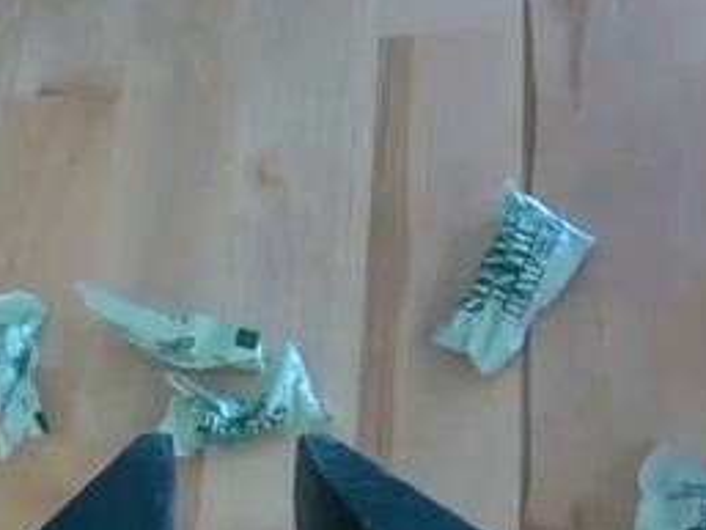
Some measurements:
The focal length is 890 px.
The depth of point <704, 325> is 10 inches.
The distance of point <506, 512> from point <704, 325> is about 3 inches.
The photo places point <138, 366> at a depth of 11 inches.
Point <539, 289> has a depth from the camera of 10 inches.
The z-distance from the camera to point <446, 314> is 10 inches.
